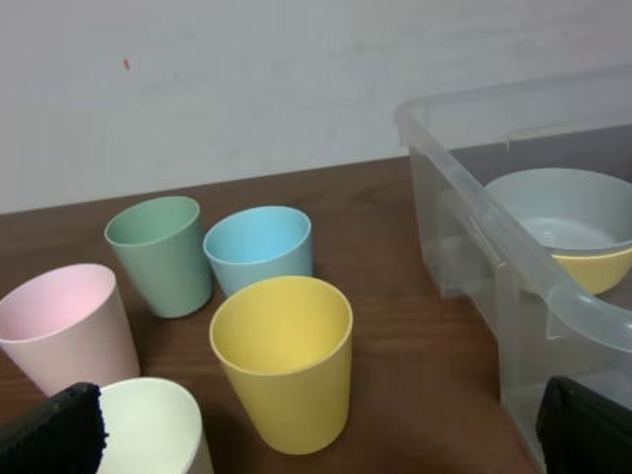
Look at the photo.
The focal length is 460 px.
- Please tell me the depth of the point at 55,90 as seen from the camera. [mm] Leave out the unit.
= 541
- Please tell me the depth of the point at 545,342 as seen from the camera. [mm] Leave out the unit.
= 191
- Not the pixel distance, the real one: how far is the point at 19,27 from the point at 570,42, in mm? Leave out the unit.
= 625
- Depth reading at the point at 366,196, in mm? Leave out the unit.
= 526
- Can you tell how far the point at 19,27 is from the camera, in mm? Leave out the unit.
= 505
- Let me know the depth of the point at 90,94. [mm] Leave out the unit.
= 544
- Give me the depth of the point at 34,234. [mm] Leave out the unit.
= 557
